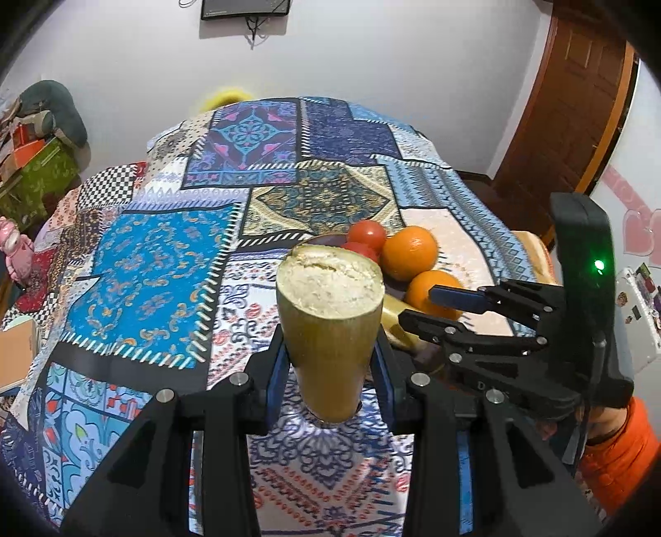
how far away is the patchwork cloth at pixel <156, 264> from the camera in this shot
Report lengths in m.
0.246
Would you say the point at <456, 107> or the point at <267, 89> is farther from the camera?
point at <456, 107>
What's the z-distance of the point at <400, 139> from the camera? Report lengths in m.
0.512
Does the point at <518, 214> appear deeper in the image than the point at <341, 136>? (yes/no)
Yes.
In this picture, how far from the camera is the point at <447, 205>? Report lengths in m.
0.406
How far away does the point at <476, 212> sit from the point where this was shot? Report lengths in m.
0.389
